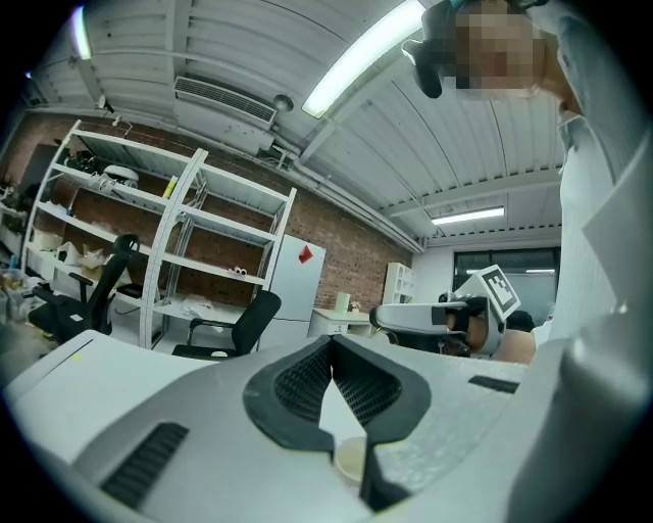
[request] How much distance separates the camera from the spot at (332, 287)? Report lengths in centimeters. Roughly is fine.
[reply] The camera is 258 cm from the spot at (332, 287).
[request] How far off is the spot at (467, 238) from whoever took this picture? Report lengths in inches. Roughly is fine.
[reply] The spot at (467, 238) sits about 117 in away.
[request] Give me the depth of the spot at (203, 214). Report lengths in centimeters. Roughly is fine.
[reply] That's 106 cm.
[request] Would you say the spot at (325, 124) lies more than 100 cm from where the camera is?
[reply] yes
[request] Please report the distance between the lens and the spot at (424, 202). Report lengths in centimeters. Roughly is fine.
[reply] 228 cm from the camera.
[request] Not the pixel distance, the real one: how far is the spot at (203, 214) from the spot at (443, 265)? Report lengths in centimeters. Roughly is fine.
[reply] 469 cm
